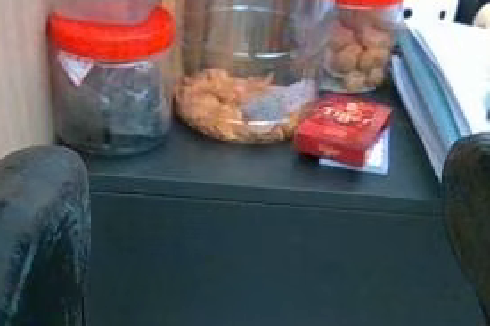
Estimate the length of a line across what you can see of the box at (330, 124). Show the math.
Physical span ≈ 6.3 cm
Edge pixels: (304, 118), (377, 137)
Span in the image = √((377 − 304)² + (137 − 118)²) = 75 px
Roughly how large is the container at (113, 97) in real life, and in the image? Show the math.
Physical span ≈ 10.5 cm
Edge pixels: (111, 25), (116, 154)
Span in the image = √((116 − 111)² + (154 − 25)²) = 129 px
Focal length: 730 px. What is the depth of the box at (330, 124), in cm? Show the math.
Depth = focal length × physical span / span in the image = 730 × 6.3 / 75 = 61.3 cm
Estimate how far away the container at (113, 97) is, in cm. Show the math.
Depth = focal length × physical span / span in the image = 730 × 10.5 / 129 = 59.4 cm
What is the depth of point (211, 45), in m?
0.615
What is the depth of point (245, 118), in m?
0.624
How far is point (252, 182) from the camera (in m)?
0.585
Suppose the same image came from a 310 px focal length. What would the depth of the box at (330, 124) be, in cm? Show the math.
Depth = focal length × physical span / span in the image = 310 × 6.3 / 75 = 26.0 cm
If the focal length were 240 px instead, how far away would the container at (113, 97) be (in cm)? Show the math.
Depth = focal length × physical span / span in the image = 240 × 10.5 / 129 = 19.5 cm
